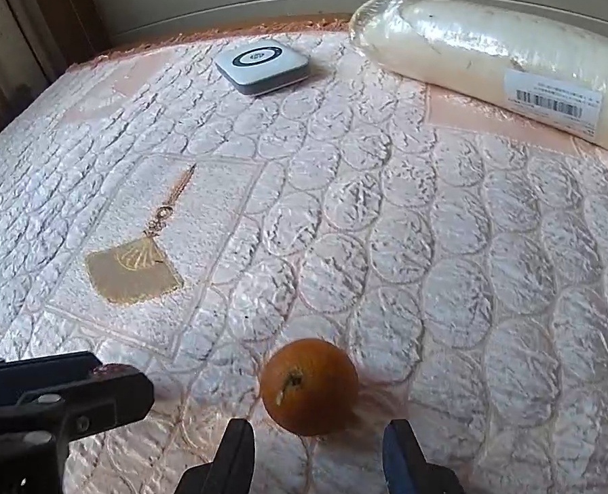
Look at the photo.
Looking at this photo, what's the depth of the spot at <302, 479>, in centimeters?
approximately 12.6 centimeters
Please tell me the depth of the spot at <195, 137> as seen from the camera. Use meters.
approximately 0.290 meters
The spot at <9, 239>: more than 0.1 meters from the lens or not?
yep
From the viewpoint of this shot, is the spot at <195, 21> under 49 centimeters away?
nope
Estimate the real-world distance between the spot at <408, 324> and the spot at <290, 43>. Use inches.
approximately 12.9 inches
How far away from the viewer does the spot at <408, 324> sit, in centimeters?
approximately 16.0 centimeters
